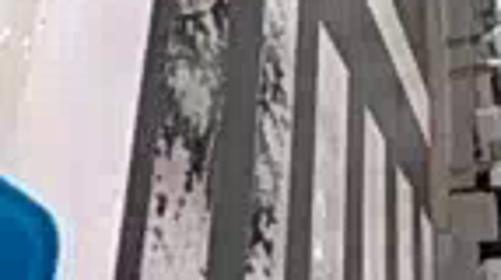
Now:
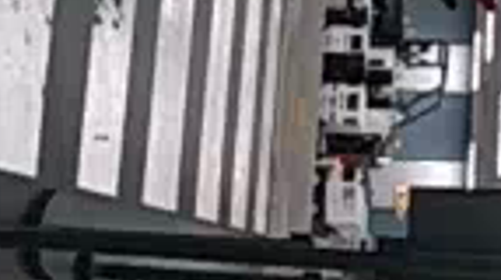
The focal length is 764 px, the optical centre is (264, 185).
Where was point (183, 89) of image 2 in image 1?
out of view
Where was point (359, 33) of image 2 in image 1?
out of view
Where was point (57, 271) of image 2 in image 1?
out of view
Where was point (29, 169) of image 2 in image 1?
out of view
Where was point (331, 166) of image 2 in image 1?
out of view
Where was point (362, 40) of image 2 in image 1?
out of view
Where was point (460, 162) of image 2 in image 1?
out of view
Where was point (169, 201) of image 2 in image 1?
out of view
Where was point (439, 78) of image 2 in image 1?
out of view
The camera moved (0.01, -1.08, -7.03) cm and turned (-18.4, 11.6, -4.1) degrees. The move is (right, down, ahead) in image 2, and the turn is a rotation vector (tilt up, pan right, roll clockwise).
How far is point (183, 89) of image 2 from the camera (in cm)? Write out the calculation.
Match in image 1: out of view, so can't triangulate
Depth ≈ 399.7 cm
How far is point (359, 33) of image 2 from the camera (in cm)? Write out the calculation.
Match in image 1: out of view, so can't triangulate
Depth ≈ 961.0 cm
